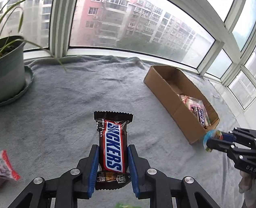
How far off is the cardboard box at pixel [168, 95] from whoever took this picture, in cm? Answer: 32 cm from the camera.
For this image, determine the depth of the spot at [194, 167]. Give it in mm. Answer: Looks like 245 mm.
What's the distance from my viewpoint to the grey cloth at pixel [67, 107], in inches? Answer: It's 9 in away.
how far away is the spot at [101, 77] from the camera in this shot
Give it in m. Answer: Looks like 0.34 m.
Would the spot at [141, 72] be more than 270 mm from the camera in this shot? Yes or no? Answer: yes
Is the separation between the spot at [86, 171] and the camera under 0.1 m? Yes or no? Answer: yes
